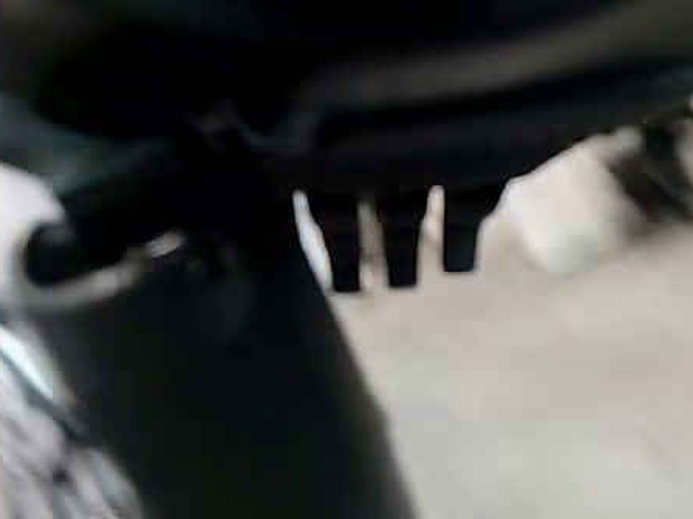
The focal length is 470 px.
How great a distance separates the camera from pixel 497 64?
5.3cm

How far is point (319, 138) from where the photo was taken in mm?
60

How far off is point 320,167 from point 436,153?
0.052 ft

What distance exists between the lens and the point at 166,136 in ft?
0.20

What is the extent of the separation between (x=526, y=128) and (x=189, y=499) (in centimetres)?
7.4

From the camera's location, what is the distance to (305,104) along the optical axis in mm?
57

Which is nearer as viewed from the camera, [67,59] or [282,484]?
[67,59]

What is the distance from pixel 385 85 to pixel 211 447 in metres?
0.06

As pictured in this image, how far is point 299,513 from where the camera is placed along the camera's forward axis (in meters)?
0.08

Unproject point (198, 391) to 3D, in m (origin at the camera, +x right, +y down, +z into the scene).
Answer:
(-0.020, 0.018, 0.068)

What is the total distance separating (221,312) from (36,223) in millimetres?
32

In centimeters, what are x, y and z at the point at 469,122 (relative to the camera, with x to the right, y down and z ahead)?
(1.5, -1.7, 5.9)

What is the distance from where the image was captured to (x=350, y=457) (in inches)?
3.27

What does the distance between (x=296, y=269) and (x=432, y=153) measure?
26 millimetres

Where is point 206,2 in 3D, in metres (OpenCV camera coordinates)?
(-0.014, -0.025, 0.050)

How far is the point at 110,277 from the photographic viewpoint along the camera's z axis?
6.0cm

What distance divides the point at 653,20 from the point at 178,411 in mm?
75

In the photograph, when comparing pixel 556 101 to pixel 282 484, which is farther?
pixel 282 484

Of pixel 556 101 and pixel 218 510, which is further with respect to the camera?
pixel 218 510

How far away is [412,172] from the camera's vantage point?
68mm

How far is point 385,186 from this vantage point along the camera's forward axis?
7.2 centimetres
